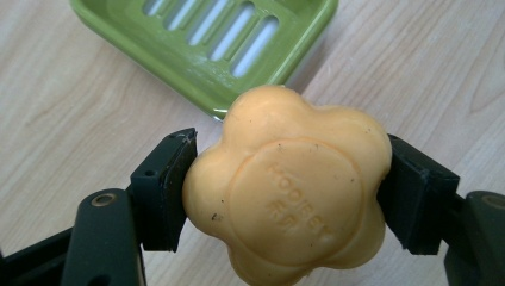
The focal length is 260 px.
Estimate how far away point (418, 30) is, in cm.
15.1
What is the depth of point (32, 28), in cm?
17.7
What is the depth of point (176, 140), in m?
0.087
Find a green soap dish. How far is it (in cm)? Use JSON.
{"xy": [222, 47], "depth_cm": 15.3}
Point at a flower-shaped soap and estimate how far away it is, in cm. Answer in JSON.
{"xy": [281, 185], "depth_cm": 6.3}
